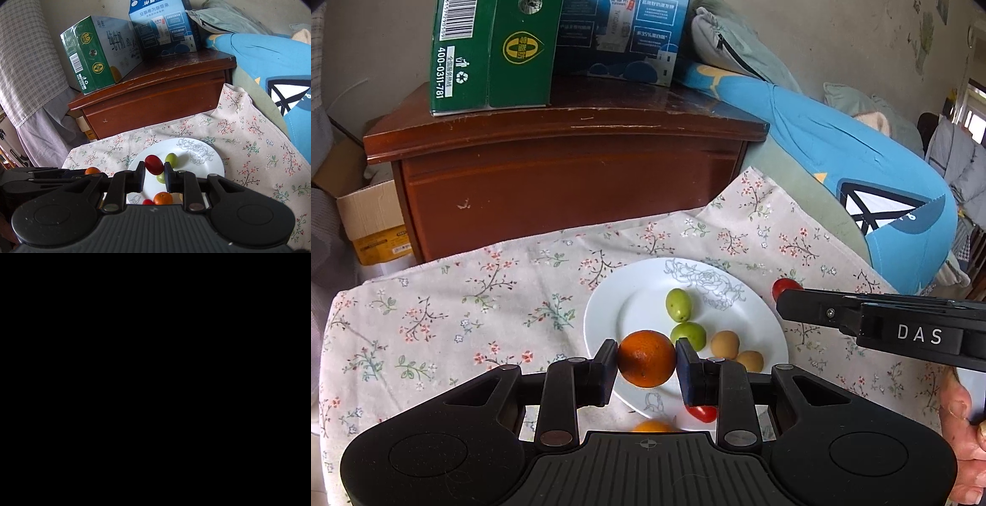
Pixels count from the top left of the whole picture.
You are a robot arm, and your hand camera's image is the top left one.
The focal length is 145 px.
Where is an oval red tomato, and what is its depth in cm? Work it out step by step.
Pixel: (154, 164)
Endpoints: (146, 156), (161, 173)
Size in the image = √((161 - 146)² + (173 - 156)²) = 23 px
True size ≈ 2.2 cm
Distance from the camera = focal length · true size / size in the image = 145 · 2.2 / 23 = 13.9 cm
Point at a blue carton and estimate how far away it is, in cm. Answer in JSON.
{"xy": [165, 25], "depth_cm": 43.0}
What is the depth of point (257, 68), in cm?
20.2
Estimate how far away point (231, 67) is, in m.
0.305
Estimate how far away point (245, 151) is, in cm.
26.4
